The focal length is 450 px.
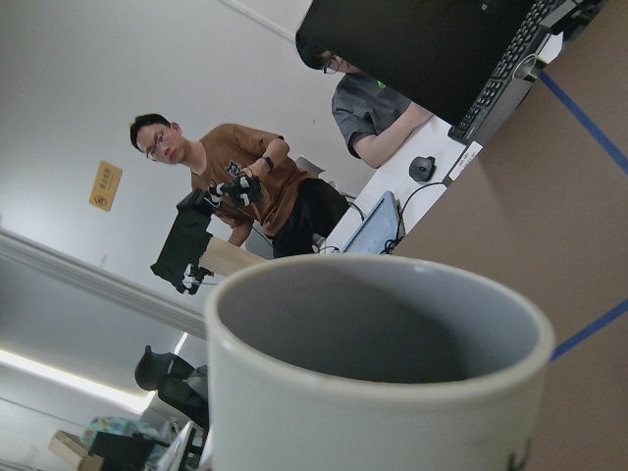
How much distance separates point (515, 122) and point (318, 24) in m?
0.333

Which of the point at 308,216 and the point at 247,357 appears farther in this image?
the point at 308,216

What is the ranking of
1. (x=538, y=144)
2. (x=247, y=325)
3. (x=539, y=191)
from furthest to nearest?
(x=538, y=144), (x=539, y=191), (x=247, y=325)

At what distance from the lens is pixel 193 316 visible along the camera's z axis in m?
1.013

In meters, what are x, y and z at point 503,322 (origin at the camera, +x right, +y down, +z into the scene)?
(0.052, 0.024, 0.125)

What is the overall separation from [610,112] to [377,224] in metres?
0.748

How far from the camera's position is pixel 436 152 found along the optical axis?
116.5 cm

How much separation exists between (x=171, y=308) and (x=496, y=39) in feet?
2.696

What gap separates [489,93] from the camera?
0.984m

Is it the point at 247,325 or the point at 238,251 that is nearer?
the point at 247,325

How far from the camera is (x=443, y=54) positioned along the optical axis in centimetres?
73.3

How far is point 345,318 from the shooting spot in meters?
0.149

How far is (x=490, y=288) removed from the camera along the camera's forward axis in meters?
0.128

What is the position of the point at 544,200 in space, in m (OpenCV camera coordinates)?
(0.276, -0.040, 0.546)

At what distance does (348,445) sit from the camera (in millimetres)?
81

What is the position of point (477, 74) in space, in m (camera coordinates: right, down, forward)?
(0.269, -0.265, 0.752)

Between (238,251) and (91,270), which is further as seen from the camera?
(238,251)

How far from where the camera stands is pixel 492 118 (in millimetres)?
829

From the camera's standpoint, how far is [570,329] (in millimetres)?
430

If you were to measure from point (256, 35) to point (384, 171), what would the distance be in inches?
57.00

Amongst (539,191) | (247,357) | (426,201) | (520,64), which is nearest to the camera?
(247,357)

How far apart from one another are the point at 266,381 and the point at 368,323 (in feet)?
0.232
